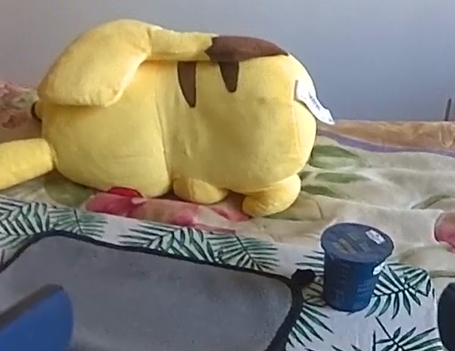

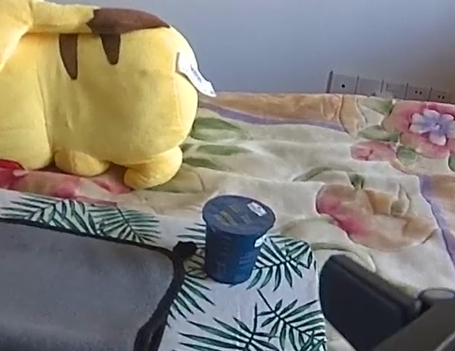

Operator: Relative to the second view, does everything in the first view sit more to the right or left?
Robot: Right
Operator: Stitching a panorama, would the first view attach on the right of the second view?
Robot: No
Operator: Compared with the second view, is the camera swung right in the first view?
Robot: No
